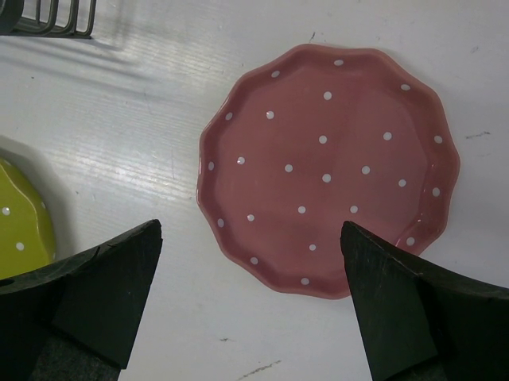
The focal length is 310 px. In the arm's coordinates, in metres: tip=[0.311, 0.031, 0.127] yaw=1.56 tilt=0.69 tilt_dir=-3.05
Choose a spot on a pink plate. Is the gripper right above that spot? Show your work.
Pink plate: at (328, 136)
Going straight down, the gripper lands at: (267, 185)
Gap right in the picture ≈ 0.048 m
Gap up in the picture ≈ 0.040 m
Picture right, in the arm's axes = (cos(yaw), sin(yaw)) = (cos(1.56), sin(1.56)) = (0.011, 1.000)
Picture up, in the arm's axes = (-sin(yaw), cos(yaw)) = (-1.000, 0.011)
Move = gap right × picture right + gap up × picture up = 0.048 × (0.011, 1.000) + 0.040 × (-1.000, 0.011) = (-0.039, 0.048) m
New position = tip + move = (0.311, 0.031) + (-0.039, 0.048) = (0.272, 0.079) m
Distance to move = √((-0.039)² + 0.048²) = 0.062 m
Lined up (within 0.02 m)? 0.062 ≥ 0.02, so no
